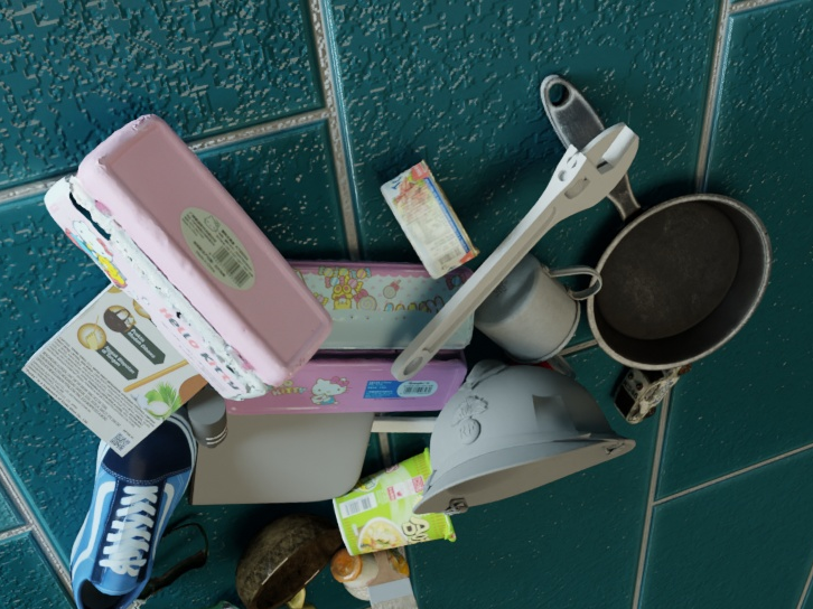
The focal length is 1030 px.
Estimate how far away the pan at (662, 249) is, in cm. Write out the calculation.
Edges: (569, 82), (632, 369)
True span ≈ 26.5 cm
Span in pixels = sqrt((632 - 569)^2 + (369 - 82)^2) = 294 px
Depth = focal length * true span / span in pixels = 1030 * 26.5 / 294 = 92.8 cm
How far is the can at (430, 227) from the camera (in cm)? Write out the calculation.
Edges: (402, 172), (457, 268)
True span ≈ 8.7 cm
Span in pixels = sqrt((457 - 402)^2 + (268 - 172)^2) = 111 px
Depth = focal length * true span / span in pixels = 1030 * 8.7 / 111 = 80.7 cm
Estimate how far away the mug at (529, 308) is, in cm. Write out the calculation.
Edges: (587, 266), (514, 358)
True span ≈ 10.5 cm
Span in pixels = sqrt((587 - 514)^2 + (358 - 266)^2) = 117 px
Depth = focal length * true span / span in pixels = 1030 * 10.5 / 117 = 92.4 cm
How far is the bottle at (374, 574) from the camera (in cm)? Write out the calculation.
Edges: (331, 572), (409, 572)
True span ≈ 8.5 cm
Span in pixels = 409 - 331 = 78 px
Depth = focal length * true span / span in pixels = 1030 * 8.5 / 78 = 112.2 cm
